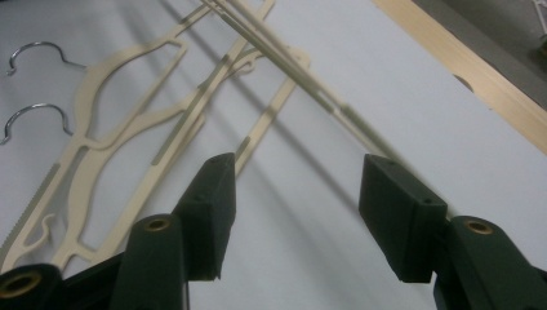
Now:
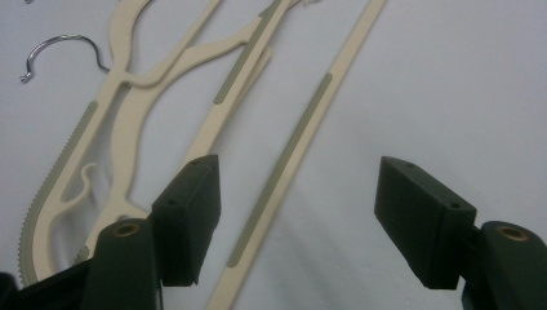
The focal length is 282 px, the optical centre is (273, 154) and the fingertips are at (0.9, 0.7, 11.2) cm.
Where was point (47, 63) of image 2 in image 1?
[21, 128]
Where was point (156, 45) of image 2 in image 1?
[112, 113]
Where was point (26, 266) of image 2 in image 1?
out of view
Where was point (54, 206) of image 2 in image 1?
[18, 249]
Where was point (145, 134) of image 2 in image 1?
[96, 189]
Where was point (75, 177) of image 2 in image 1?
[36, 226]
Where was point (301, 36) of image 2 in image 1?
[230, 105]
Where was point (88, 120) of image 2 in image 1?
[51, 178]
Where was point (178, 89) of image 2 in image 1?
[126, 151]
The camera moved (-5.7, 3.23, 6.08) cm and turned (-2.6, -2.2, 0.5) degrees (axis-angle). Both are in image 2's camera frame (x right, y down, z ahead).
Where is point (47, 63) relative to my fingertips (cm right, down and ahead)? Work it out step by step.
Match in image 1: (21, 128)
Lens distortion: small
Corrected for the turn = (21, 128) rotated by (2.6, 2.2, -0.5) degrees = (38, 118)
Disparity in y = 118 - 63 = 55 px
Pixels from centre = 118 - 154 = -36 px
Depth = (focal length · move down - pixels from centre · move ahead) / disparity = (282 · 3.23 - (-36) · 6.08) / 55 = (910.86 - (-218.88)) / 55 = 1129.74 / 55 = 20.5 cm
Right of the camera ≈ -16.6 cm
Down from the camera ≈ -6.7 cm
Offset = (right, down, depth) - fingertips = (-16.6, -6.7, 20.5) - (0.9, 0.7, 11.2) = (-17.5, -7.4, 9.3) cm
Would closing now pinch that exact spot? no
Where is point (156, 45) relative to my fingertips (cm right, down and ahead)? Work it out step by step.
Match in image 1: (112, 113)
Lens distortion: small
Corrected for the turn = (112, 113) rotated by (2.6, 2.2, -0.5) degrees = (125, 102)
Disparity in y = 102 - 45 = 57 px
Pixels from centre = 102 - 154 = -52 px
Depth = (focal length · move down - pixels from centre · move ahead) / disparity = (282 · 3.23 - (-52) · 6.08) / 57 = (910.86 - (-316.16)) / 57 = 1227.02 / 57 = 21.5 cm
Right of the camera = (x - centre x) · depth / focal length = (156 - 273) · 21.5 / 282 = -8.9 cm
Down from the camera = (y - centre y) · depth / focal length = (45 - 154) · 21.5 / 282 = -8.3 cm
Offset = (right, down, depth) - fingertips = (-8.9, -8.3, 21.5) - (0.9, 0.7, 11.2) = (-9.8, -9.0, 10.3) cm
Would closing now pinch that exact spot? no
